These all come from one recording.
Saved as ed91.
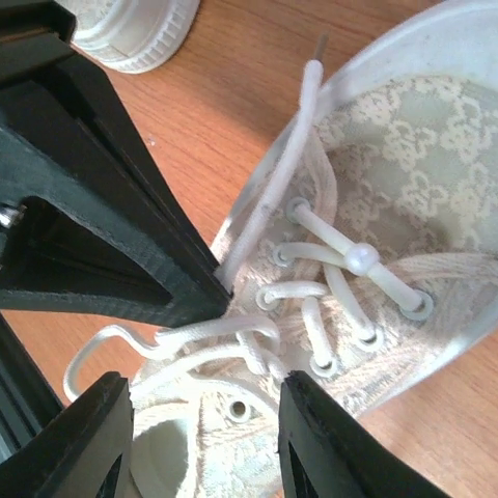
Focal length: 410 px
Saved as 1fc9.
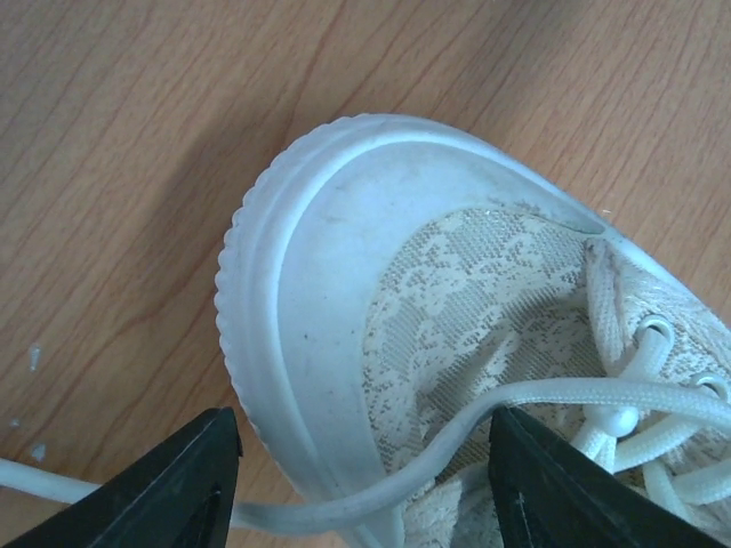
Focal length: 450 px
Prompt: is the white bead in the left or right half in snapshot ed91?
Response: right

